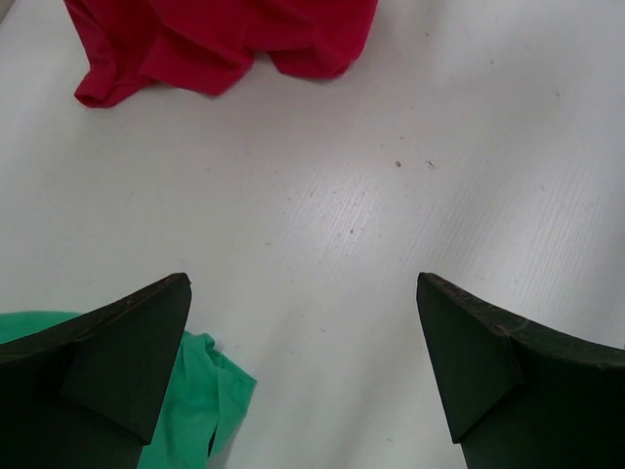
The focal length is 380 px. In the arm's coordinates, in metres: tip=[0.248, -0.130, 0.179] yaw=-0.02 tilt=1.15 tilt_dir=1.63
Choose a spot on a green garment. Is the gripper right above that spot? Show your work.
Green garment: at (191, 410)
Where the gripper would land: (347, 310)
Gap right in the image ≈ -0.116 m
Gap up in the image ≈ -0.074 m
Image right, in the arm's axes = (cos(yaw), sin(yaw)) = (cos(-0.02), sin(-0.02)) = (1.000, -0.020)
Image up, in the arm's axes = (-sin(yaw), cos(yaw)) = (0.020, 1.000)
Move = gap right · image right + gap up · image up = -0.116 · (1.000, -0.020) + (-0.074) · (0.020, 1.000) = (-0.117, -0.072) m
Target = tip + move = (0.248, -0.130) + (-0.117, -0.072) = (0.131, -0.202) m
Distance to move = √((-0.117)² + (-0.072)²) = 0.137 m
Lined up (within 0.02 m)? 0.137 ≥ 0.02, so no
